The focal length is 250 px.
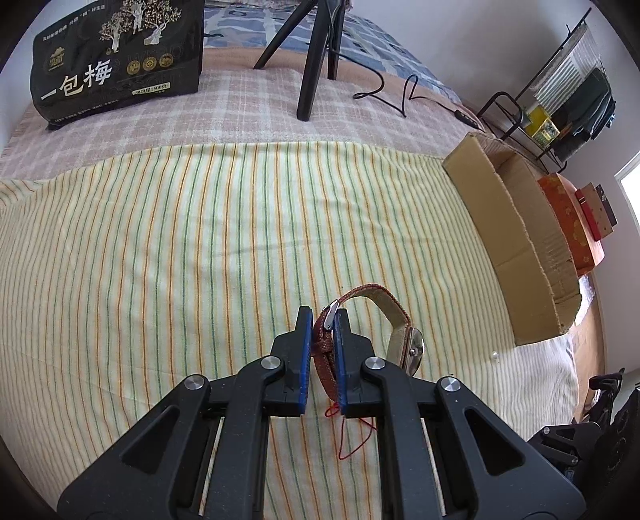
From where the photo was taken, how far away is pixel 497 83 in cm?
127.4

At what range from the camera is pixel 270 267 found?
15.7 cm

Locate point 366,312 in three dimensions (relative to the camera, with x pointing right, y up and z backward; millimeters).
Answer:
(31, -41, -164)

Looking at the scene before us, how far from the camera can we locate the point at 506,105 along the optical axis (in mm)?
1280

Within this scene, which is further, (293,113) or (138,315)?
(293,113)

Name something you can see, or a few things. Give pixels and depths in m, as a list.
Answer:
- striped cloth [159,260]: 0.135 m

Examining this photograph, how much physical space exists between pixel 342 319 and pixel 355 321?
5.4 centimetres

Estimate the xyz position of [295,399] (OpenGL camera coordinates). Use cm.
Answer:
(-0.7, -4.3, -6.3)

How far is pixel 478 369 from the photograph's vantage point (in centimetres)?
17.2

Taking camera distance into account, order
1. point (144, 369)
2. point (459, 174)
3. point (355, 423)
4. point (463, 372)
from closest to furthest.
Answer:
point (144, 369) < point (355, 423) < point (463, 372) < point (459, 174)

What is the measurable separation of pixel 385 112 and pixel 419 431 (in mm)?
354

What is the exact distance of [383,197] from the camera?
21.4 cm

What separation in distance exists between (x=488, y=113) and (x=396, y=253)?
90.46 inches

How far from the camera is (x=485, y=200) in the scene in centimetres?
22.4

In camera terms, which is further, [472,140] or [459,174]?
[459,174]

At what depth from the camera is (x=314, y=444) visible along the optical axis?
11.7cm

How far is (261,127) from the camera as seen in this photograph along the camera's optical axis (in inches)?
8.29

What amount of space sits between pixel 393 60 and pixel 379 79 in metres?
0.307
